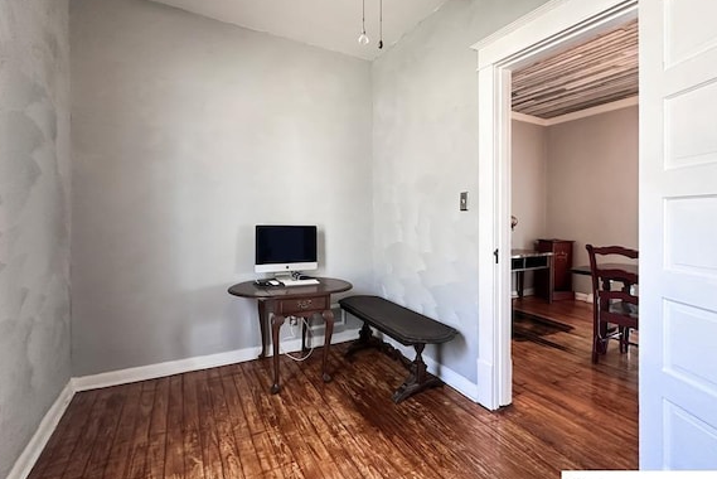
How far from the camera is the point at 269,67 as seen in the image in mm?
2853

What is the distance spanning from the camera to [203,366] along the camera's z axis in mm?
2589

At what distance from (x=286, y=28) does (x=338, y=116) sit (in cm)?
81

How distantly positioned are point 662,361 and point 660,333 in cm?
10

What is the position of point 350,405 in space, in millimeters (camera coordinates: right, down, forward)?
(-52, 1070, 2116)

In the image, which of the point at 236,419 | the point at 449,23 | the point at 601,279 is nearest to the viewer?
the point at 236,419

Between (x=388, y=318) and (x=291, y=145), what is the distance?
1.70 metres

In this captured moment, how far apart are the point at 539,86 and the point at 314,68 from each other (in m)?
2.71

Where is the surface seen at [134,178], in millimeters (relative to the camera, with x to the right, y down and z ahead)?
(-1625, -439, 2359)

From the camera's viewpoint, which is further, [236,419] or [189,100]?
[189,100]

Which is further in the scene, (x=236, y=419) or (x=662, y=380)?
(x=236, y=419)

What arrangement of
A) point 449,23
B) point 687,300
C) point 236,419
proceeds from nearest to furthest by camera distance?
point 687,300 → point 236,419 → point 449,23

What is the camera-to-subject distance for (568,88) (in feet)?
13.6

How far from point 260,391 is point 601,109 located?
555 centimetres

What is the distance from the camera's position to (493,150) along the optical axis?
2.08 m

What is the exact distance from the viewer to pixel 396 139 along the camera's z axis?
3006 millimetres

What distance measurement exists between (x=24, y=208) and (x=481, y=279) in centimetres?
250

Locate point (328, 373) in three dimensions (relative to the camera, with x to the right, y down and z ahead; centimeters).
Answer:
(-23, 101, 247)

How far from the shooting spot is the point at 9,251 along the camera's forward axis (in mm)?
1398

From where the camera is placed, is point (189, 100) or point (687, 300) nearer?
point (687, 300)

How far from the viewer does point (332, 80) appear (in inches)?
124

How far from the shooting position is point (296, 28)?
278 cm

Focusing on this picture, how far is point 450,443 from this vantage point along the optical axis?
1.76 m
